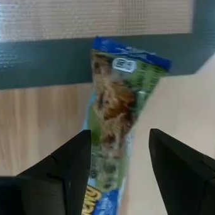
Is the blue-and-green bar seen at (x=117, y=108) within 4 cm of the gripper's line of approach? yep
